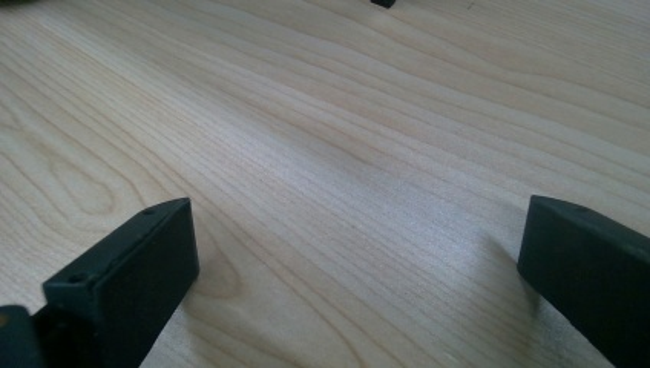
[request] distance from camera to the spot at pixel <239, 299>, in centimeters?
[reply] Measured from the camera, the spot at pixel <239, 299> is 9.2 centimeters away.
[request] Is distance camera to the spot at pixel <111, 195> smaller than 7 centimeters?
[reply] No.
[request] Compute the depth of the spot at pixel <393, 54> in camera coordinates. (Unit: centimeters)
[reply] The estimated depth of the spot at pixel <393, 54> from the camera is 13.4 centimeters.
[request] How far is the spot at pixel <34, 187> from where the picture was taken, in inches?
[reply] The spot at pixel <34, 187> is at a depth of 4.3 inches.
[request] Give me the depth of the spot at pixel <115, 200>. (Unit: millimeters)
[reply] The camera is separated from the spot at pixel <115, 200> by 106 millimeters.
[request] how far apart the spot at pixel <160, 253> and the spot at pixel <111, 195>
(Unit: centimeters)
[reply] The spot at pixel <111, 195> lies at a distance from the spot at pixel <160, 253> of about 5.5 centimeters.
